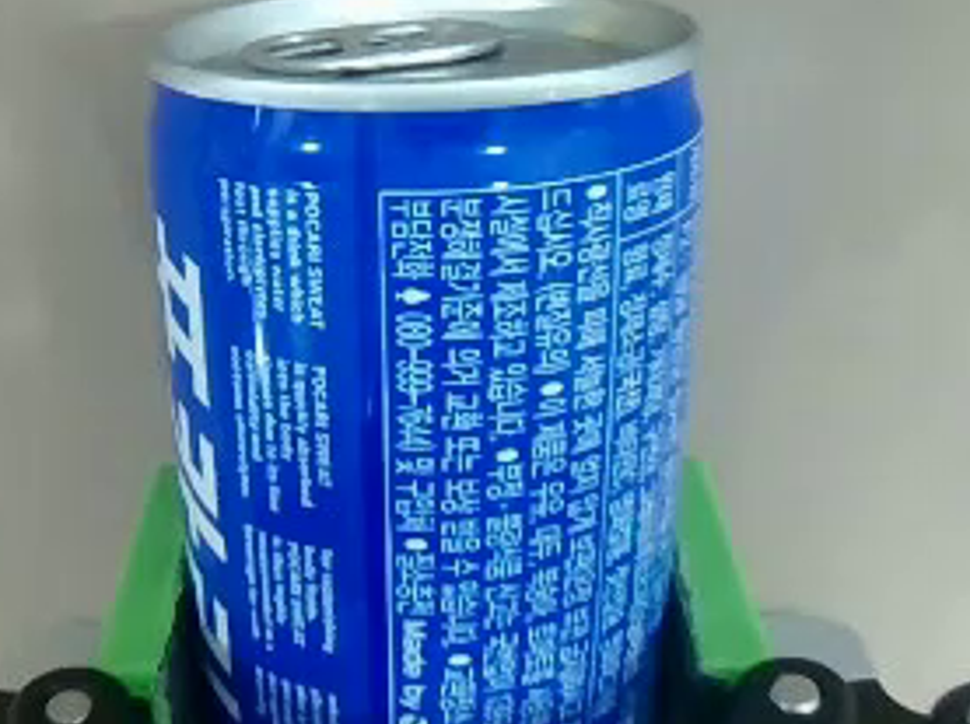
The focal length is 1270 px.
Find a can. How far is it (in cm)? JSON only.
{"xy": [428, 190], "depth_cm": 9.7}
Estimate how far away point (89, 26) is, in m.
0.166
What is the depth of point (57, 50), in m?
0.167
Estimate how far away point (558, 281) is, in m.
0.100
